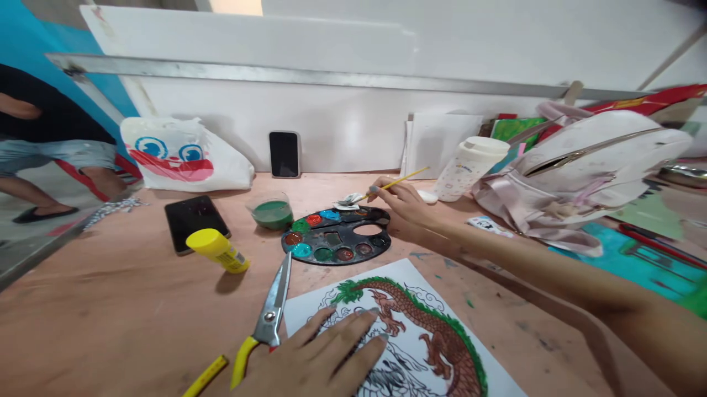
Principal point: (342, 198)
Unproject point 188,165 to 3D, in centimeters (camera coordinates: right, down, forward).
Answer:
(-30.2, -8.5, 34.3)

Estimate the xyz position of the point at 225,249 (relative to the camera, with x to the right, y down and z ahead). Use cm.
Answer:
(-13.7, 8.1, 20.6)

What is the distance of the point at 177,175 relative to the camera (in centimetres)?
34.9

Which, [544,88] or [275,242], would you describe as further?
[544,88]

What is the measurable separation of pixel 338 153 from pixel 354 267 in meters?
0.381

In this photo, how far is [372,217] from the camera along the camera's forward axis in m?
0.361

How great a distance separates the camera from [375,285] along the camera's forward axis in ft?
0.823

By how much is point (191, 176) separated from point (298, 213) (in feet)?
0.786

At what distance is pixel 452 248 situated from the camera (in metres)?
0.313

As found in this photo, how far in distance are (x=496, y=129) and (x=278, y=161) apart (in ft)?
1.967

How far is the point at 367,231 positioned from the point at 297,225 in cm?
13.4

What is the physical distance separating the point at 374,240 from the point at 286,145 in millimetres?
368

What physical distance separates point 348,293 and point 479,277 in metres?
0.210

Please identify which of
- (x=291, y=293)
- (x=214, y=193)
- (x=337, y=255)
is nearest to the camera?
(x=291, y=293)

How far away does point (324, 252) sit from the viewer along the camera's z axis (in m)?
0.288

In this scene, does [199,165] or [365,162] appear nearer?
[199,165]

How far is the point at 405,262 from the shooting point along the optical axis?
0.936 ft

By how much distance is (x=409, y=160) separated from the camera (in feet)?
1.630

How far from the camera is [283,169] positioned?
1.535ft

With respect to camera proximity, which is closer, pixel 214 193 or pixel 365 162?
pixel 214 193

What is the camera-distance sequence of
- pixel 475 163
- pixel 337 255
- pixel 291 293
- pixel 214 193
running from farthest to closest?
pixel 214 193 → pixel 475 163 → pixel 337 255 → pixel 291 293

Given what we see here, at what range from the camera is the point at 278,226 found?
0.319 m

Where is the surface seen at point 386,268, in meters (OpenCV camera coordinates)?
(0.069, 0.147, 0.273)
